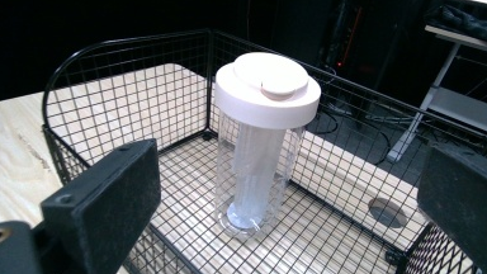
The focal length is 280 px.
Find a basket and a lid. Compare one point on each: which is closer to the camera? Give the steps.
Basket: at (340, 222), depth: about 33.0 cm
Lid: at (268, 94), depth: about 18.9 cm
Compare the depths: 18.9 < 33.0
Closer to the camera: lid
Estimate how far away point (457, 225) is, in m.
0.07
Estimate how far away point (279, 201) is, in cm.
26.2
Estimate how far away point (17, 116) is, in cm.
41.1
